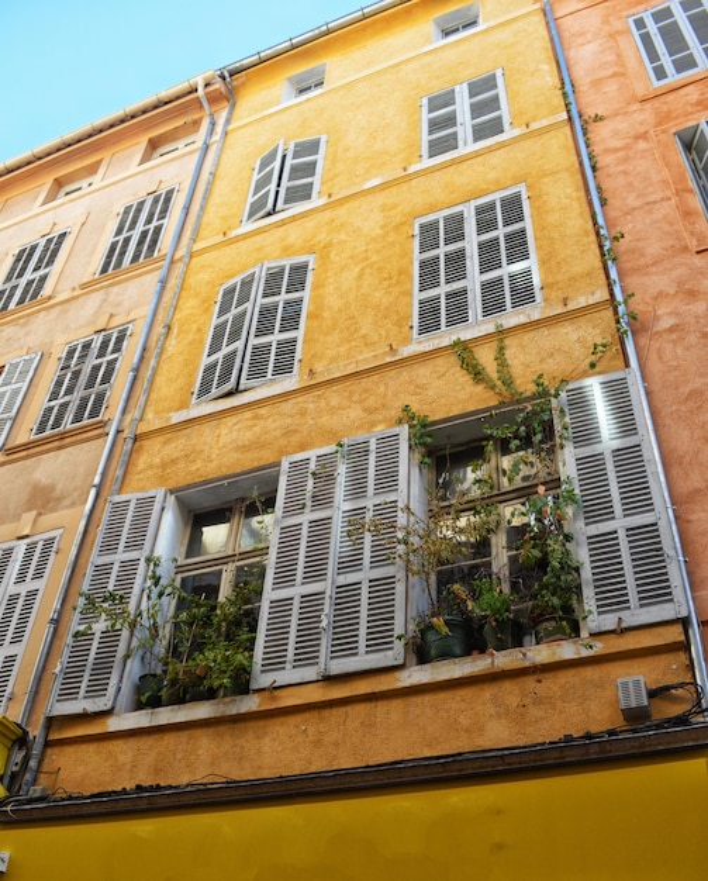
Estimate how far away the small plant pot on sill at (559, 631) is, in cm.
596.5
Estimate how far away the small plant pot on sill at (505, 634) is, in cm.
613.3
